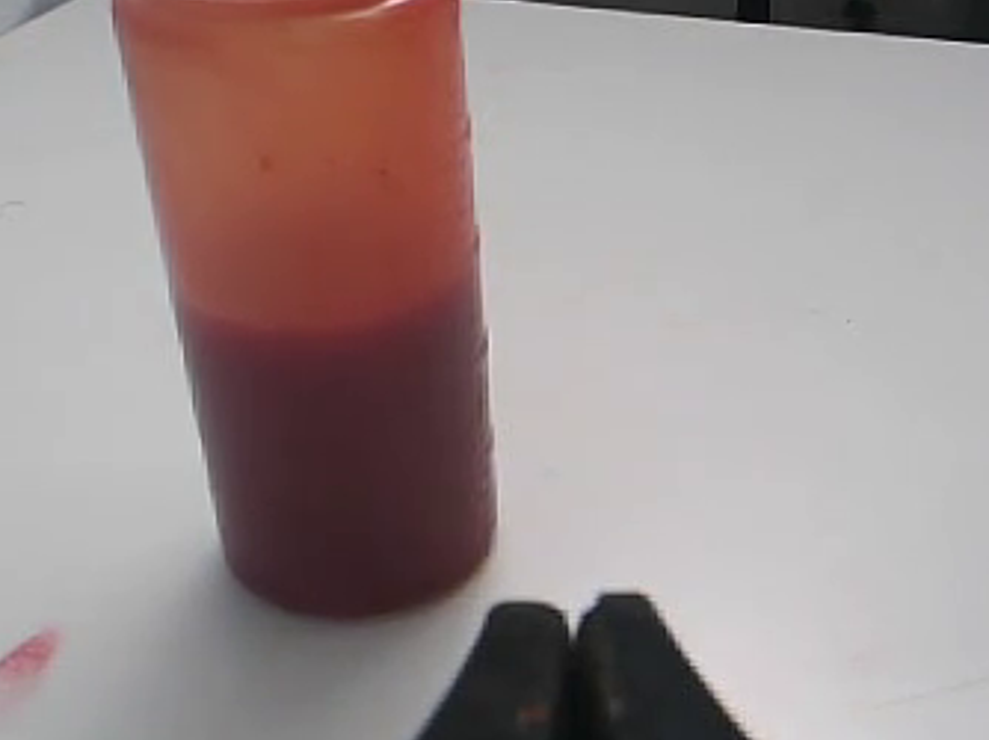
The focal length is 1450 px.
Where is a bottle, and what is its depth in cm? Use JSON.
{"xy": [288, 7], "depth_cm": 26.2}
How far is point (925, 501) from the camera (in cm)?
38.0
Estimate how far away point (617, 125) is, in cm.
59.5
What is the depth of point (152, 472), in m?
0.402
